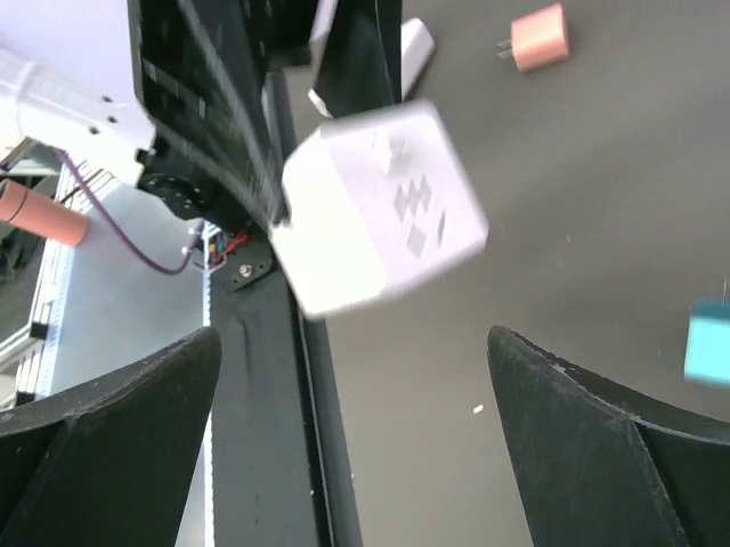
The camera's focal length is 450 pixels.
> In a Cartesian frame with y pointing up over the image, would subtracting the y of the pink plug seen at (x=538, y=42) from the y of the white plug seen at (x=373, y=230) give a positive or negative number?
negative
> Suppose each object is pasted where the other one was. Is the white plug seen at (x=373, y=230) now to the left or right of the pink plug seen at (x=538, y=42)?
right
